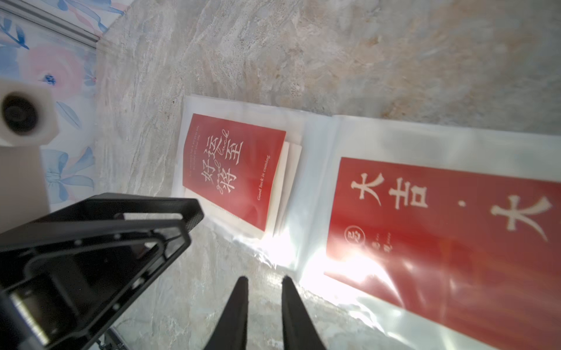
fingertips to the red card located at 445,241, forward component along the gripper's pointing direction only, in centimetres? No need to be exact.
That'd be 4cm.
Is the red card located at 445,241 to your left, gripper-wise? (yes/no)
No
